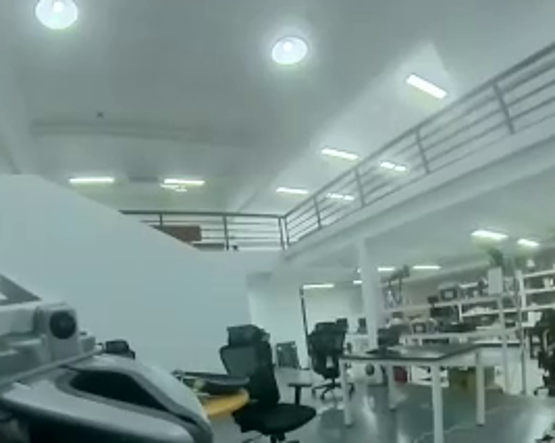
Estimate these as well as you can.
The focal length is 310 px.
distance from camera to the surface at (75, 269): 3135 mm
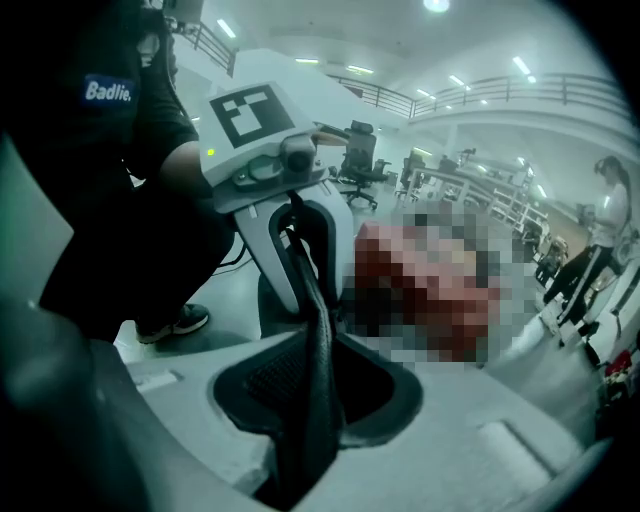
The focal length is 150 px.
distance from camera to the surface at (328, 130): 1080 mm
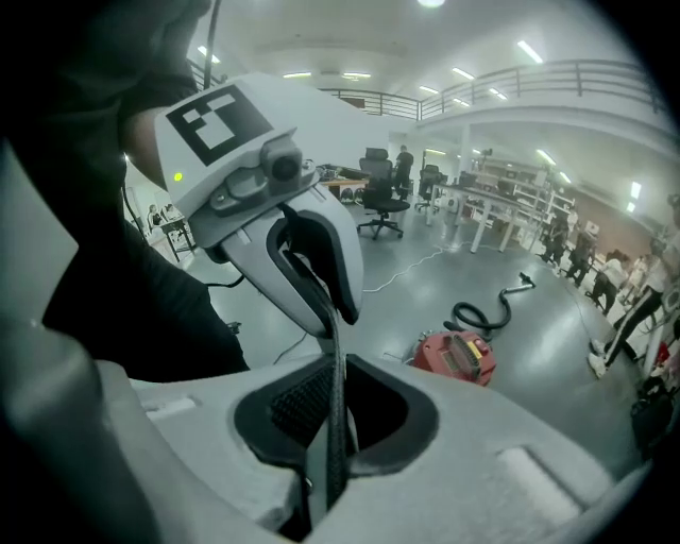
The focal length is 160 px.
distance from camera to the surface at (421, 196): 3046 mm
